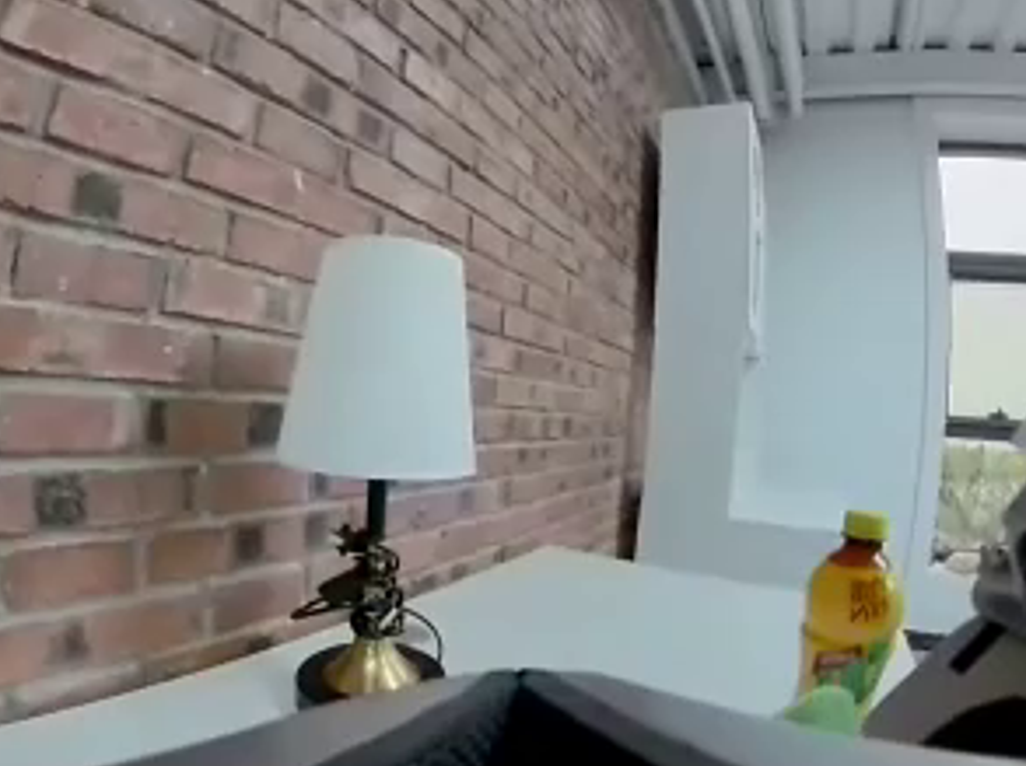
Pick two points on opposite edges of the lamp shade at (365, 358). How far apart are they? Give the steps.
Real size ≈ 12.5 cm
Edges: (299, 358), (467, 358)
Size in the image = 467 - 299 = 168 px
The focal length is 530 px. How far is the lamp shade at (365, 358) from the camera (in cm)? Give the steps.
Distance = focal length × real size / size in the image = 530 × 12.5 / 168 = 39.4 cm
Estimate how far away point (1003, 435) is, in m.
2.101
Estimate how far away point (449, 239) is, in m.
0.734
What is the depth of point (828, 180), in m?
2.391
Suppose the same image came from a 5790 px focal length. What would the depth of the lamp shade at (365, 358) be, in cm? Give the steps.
Distance = focal length × real size / size in the image = 5790 × 12.5 / 168 = 430.8 cm
